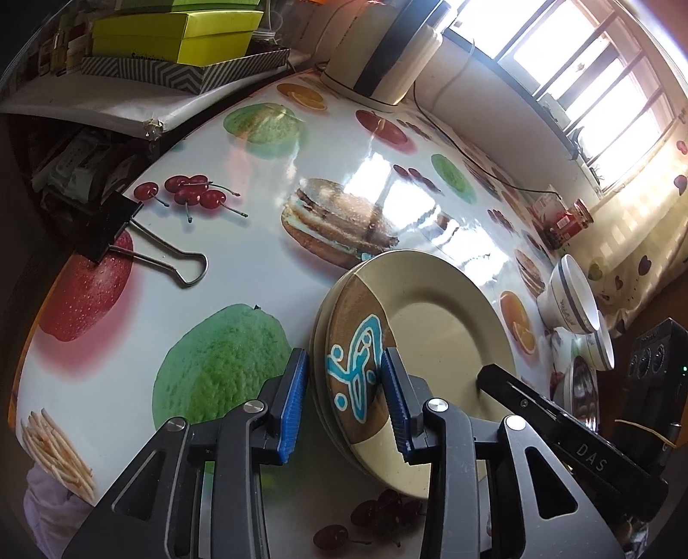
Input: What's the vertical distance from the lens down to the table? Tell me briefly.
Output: The camera is 0.135 metres above the table.
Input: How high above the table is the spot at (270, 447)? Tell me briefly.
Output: Relative to the table, the height of the spot at (270, 447) is 0.056 metres.
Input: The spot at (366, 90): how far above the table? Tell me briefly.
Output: Relative to the table, the height of the spot at (366, 90) is 0.027 metres.
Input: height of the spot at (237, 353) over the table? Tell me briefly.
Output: The spot at (237, 353) is 0.000 metres above the table.
